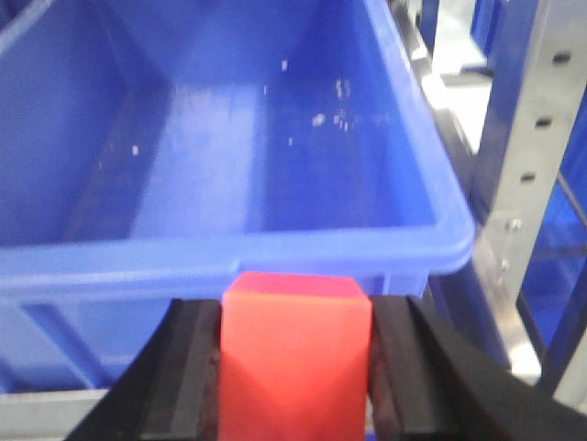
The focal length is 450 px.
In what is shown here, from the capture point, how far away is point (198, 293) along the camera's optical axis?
22.7 centimetres

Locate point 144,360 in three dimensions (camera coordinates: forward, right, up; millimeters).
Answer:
(86, -28, -29)

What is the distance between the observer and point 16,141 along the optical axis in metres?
0.406

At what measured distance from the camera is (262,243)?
0.736 ft

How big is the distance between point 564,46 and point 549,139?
7.2 cm

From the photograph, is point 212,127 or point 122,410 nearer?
point 122,410

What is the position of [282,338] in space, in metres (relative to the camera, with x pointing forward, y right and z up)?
(0.096, -0.002, -0.028)

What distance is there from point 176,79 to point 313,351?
0.615 metres

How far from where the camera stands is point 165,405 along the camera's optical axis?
7.3 centimetres

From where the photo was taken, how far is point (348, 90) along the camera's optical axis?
2.043ft

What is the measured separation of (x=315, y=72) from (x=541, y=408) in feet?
2.027

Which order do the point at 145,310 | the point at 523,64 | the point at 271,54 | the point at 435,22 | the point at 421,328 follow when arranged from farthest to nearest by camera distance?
the point at 435,22, the point at 271,54, the point at 523,64, the point at 145,310, the point at 421,328

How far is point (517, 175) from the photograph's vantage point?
0.380 metres

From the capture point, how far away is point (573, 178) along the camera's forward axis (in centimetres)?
78.2

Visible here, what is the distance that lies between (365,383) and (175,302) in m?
0.046

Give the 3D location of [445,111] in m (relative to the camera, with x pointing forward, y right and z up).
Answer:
(0.626, 0.209, 0.128)

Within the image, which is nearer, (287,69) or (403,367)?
(403,367)

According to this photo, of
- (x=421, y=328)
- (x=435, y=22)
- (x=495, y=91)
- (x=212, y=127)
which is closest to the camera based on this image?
(x=421, y=328)

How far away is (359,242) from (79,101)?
427 mm

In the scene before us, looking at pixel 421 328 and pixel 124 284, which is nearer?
pixel 421 328

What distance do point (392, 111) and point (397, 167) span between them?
0.133 ft

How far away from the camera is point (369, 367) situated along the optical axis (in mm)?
98

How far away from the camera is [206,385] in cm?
8.0
